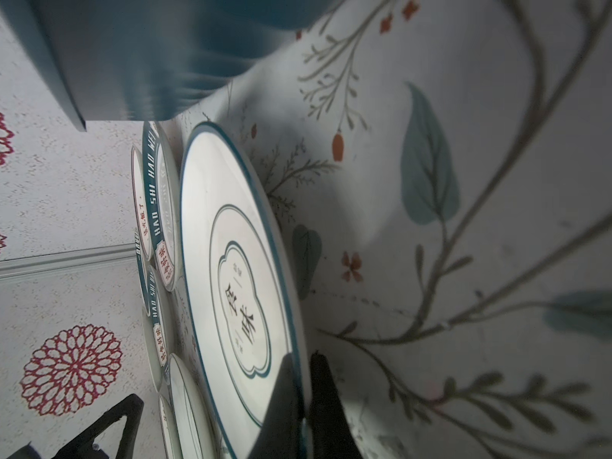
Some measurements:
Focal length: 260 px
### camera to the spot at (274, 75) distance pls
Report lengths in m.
0.108

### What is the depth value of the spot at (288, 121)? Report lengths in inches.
4.1

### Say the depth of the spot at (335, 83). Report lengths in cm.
8.2

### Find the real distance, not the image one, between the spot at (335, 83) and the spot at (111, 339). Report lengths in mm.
798

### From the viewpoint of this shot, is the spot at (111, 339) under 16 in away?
no

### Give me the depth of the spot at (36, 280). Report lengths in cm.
62.1

